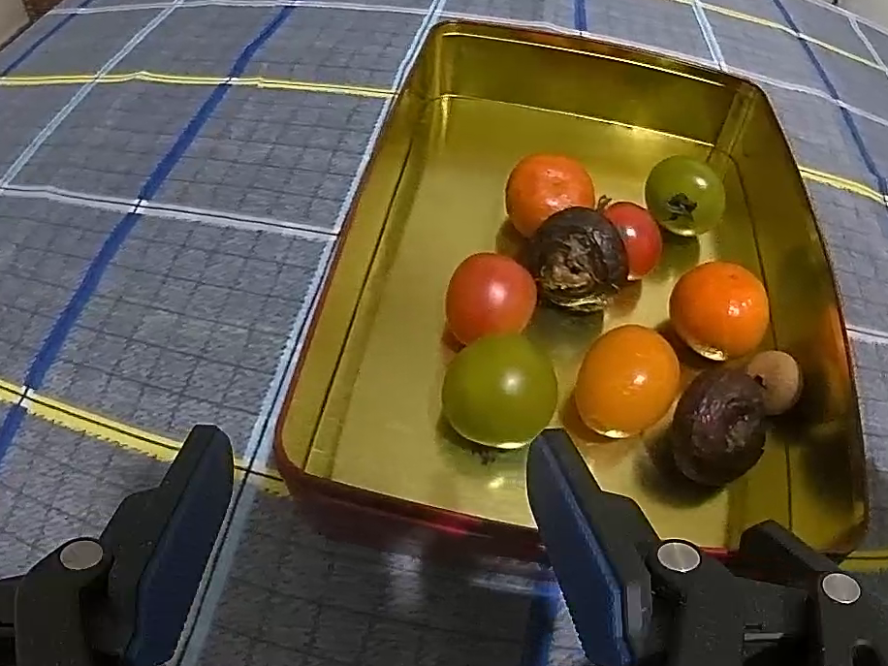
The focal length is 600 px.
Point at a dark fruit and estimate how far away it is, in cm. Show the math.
Position in the image: (576, 257)
Opposite edges: (541, 224), (613, 295)
Size in the image = sqrt((613 - 541)^2 + (295 - 224)^2) = 101 px
True size: about 3.7 cm
Distance from the camera = focal length * true size / size in the image = 600 * 3.7 / 101 = 22.0 cm
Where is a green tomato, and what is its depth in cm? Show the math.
Position in the image: (500, 384)
Opposite edges: (442, 391), (556, 391)
Size in the image = 556 - 442 = 114 px
True size: about 3.6 cm
Distance from the camera = focal length * true size / size in the image = 600 * 3.6 / 114 = 18.9 cm
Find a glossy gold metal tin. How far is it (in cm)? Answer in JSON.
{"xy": [365, 440], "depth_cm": 19.8}
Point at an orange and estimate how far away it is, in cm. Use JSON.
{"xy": [629, 375], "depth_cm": 17.5}
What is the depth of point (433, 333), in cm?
22.3
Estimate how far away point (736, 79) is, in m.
0.248
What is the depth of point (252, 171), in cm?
28.5
